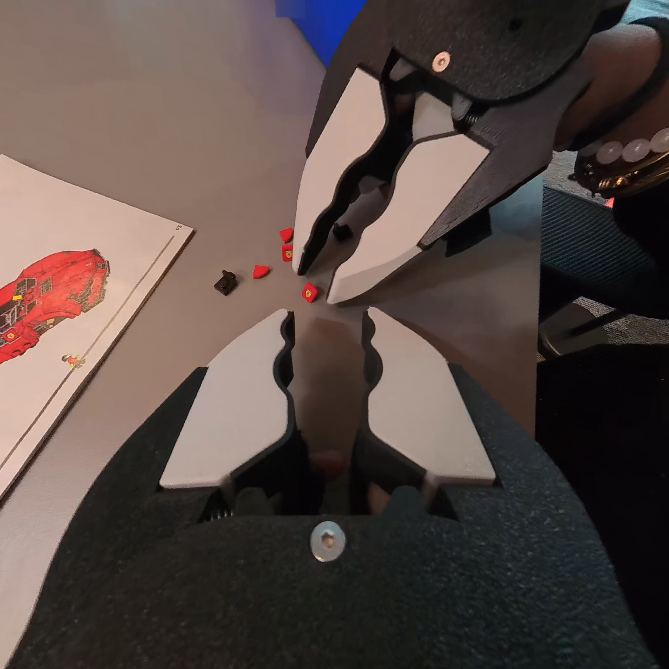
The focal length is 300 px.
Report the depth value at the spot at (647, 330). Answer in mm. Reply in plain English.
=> The camera is separated from the spot at (647, 330) by 1082 millimeters.
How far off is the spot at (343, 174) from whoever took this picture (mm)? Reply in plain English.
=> In this image, the depth of the spot at (343, 174) is roughly 137 millimeters.
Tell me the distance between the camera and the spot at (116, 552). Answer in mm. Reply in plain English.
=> The range from the camera to the spot at (116, 552) is 52 millimeters.
